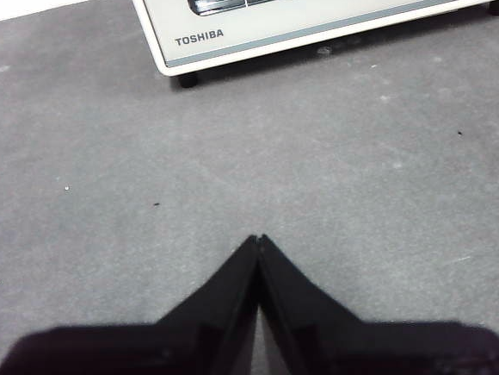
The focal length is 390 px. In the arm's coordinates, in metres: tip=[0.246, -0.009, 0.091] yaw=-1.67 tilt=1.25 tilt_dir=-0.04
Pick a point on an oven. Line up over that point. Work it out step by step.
Oven: at (320, 5)
Where the gripper would land: below the picture
Offset right in the picture ≈ 0.052 m
Offset up in the picture ≈ 0.282 m
Picture right, in the arm's axes = (cos(yaw), sin(yaw)) = (cos(-1.67), sin(-1.67)) = (-0.099, -0.995)
Picture up, in the arm's axes = (-sin(yaw), cos(yaw)) = (0.995, -0.099)
Move = offset right × picture right + offset up × picture up = 0.052 × (-0.099, -0.995) + 0.282 × (0.995, -0.099) = (0.275, -0.080) m
Goal = tip + move = (0.246, -0.009) + (0.275, -0.080) = (0.521, -0.089) m
Length of the move = √(0.275² + (-0.080)²) = 0.286 m
Lined up to begin with (within 0.02 m)? 0.286 ≥ 0.02, so no
